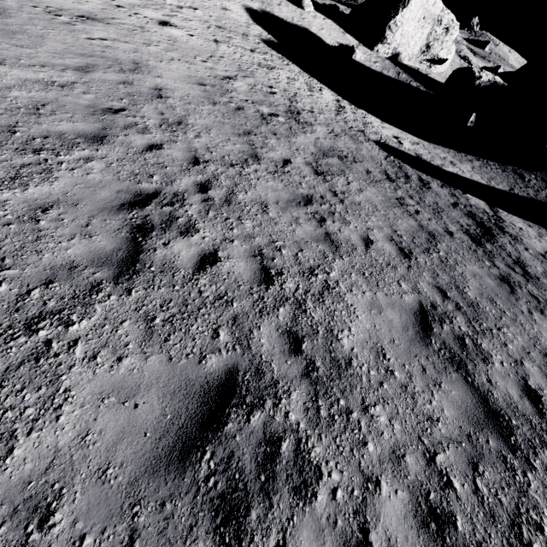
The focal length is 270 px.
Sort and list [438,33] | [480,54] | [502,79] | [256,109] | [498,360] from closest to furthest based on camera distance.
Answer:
[498,360], [256,109], [502,79], [438,33], [480,54]

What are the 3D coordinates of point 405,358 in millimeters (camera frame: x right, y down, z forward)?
(2092, 1347, 4332)

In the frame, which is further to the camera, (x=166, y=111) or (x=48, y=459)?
(x=166, y=111)

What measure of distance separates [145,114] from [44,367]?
7.65 m

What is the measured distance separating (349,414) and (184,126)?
8636mm

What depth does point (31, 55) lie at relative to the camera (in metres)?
7.96

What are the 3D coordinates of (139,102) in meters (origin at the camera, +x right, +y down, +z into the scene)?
(-4.05, -5.17, 8.29)

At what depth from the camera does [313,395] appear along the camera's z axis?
344cm

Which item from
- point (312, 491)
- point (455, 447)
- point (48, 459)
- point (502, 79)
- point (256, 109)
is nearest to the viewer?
point (48, 459)

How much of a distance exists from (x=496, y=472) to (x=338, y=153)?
11.2m

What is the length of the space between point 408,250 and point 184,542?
23.2 ft

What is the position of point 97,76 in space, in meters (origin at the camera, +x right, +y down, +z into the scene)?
(-5.47, -6.14, 8.52)

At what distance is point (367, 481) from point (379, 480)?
0.48ft

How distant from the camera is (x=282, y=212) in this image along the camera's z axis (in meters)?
6.57

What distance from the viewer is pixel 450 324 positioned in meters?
5.33

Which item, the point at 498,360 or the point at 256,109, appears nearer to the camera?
the point at 498,360

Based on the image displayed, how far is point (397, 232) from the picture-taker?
7777mm

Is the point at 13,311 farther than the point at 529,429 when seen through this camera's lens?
No

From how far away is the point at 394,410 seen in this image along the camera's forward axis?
11.8 feet

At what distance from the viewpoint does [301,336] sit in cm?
404

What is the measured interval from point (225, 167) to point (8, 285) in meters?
5.32

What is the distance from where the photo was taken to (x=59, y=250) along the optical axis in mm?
3926

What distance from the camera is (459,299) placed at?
6070 millimetres
